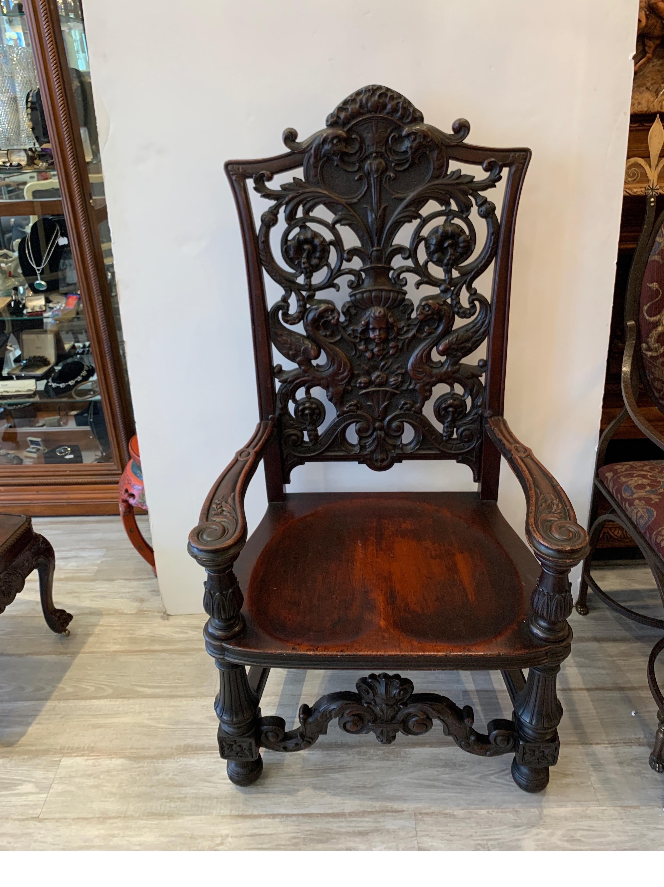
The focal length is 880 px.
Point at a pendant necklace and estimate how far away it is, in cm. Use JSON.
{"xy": [44, 256], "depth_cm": 249.1}
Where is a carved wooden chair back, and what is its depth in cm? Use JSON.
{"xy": [367, 284], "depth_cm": 168.3}
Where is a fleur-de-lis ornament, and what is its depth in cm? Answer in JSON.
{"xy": [652, 165], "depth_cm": 180.3}
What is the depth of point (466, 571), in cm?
160.7
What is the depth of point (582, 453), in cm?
199.9
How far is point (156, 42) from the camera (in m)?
1.678
